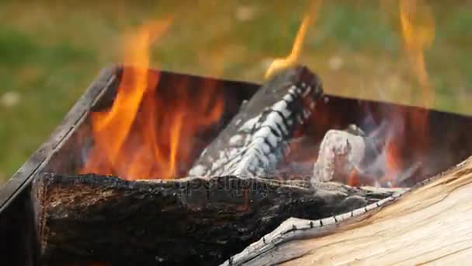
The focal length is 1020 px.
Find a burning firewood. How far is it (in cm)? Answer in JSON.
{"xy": [262, 127], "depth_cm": 120.5}
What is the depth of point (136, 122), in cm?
129.3
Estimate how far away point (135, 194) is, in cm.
97.5
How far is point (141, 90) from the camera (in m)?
1.303
